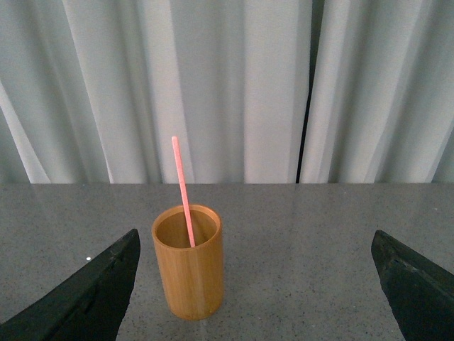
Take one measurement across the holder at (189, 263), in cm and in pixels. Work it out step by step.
Physical span: about 7.6 cm
Edge pixels: (158, 263), (222, 260)
Apparent span = sqrt((222 - 158)^2 + (263 - 260)^2) = 64 px
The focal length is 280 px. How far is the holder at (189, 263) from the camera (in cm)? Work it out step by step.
Depth = focal length * physical span / apparent span = 280 * 7.6 / 64 = 33.2 cm
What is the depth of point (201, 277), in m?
0.322
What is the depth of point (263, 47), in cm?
50.0
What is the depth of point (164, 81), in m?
0.528
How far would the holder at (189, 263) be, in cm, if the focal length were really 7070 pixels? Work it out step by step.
Depth = focal length * physical span / apparent span = 7070 * 7.6 / 64 = 839.6 cm
